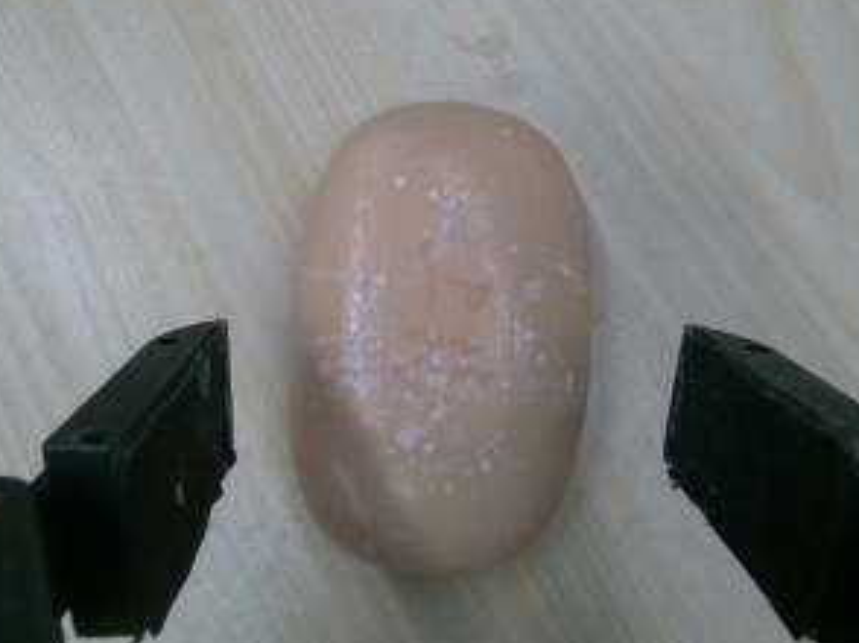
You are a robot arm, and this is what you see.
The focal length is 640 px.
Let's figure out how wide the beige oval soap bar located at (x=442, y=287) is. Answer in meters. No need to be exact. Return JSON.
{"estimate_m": 0.05}
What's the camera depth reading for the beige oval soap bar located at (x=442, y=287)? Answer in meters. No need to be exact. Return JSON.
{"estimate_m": 0.11}
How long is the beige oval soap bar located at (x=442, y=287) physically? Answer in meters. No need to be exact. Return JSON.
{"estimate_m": 0.09}
